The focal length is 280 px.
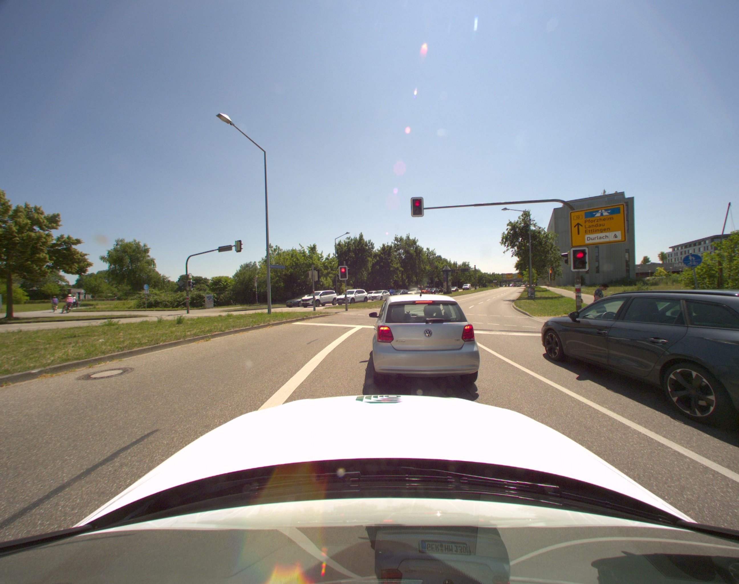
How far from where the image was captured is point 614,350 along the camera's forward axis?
411 cm

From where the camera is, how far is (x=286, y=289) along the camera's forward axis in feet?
132

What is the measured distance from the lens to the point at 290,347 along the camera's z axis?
768 cm

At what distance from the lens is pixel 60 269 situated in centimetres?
2393

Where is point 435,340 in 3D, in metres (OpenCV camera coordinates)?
(0.89, 0.72, 4.05)

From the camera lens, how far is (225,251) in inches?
937

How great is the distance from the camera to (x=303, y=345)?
7841 millimetres

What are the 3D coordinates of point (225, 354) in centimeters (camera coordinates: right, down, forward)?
(-369, 157, 684)

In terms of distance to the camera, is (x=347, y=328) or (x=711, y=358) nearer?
(x=711, y=358)

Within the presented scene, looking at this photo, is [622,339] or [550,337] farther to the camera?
[550,337]

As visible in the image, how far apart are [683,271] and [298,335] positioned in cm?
1931

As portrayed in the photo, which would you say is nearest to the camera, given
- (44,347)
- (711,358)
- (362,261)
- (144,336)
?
(711,358)

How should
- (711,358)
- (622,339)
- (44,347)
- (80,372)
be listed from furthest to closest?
(44,347), (80,372), (622,339), (711,358)

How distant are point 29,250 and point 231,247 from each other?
14506 mm

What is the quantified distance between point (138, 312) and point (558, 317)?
117ft

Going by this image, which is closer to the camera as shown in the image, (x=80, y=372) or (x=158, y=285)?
(x=80, y=372)

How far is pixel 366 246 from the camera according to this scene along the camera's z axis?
45191mm

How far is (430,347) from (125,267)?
61.6 metres

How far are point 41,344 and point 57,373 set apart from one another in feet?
10.3

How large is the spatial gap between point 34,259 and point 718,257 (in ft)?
141

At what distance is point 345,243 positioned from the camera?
45.8m

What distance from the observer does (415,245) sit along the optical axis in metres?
62.2

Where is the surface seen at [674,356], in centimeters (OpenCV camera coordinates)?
(367, 80, 339)
